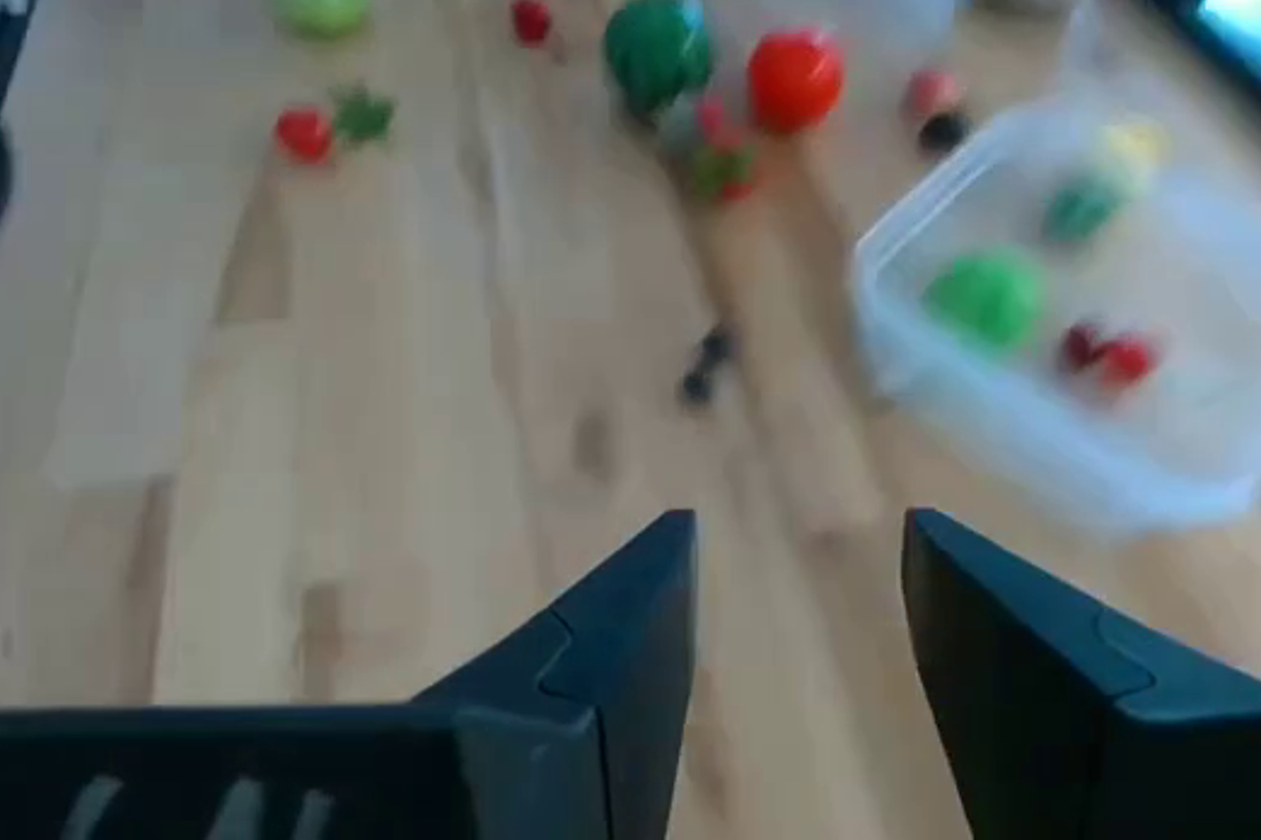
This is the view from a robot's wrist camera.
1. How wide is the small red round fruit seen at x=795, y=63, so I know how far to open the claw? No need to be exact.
~52 mm
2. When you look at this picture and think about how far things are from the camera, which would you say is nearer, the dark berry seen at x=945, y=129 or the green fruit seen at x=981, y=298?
the green fruit
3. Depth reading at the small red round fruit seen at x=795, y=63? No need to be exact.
~424 mm
